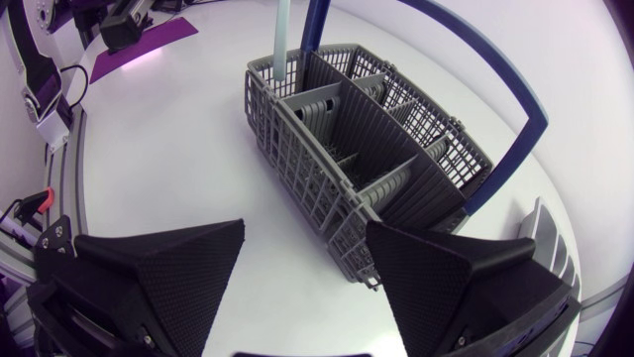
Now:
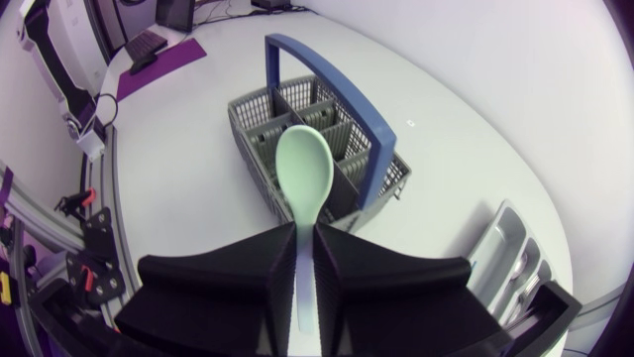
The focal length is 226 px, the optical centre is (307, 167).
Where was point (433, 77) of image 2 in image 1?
[447, 71]
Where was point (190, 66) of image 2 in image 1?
[180, 44]
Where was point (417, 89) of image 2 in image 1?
[436, 81]
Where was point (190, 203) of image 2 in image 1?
[182, 211]
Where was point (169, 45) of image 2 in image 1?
[155, 23]
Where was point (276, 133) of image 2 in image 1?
[320, 108]
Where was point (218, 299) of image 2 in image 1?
on the gripper
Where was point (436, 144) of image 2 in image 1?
hidden
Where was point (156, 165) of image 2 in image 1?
[133, 156]
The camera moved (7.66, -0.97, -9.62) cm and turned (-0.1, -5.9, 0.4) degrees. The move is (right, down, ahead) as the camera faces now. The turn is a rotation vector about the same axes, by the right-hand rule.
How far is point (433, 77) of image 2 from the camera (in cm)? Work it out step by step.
Match in image 1: (447, 71)
Lens distortion: too large to triangulate
Depth by eye ≈ 59.0 cm
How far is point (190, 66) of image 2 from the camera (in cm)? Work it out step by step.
Match in image 1: (180, 44)
Lens distortion: too large to triangulate
Depth by eye ≈ 58.8 cm
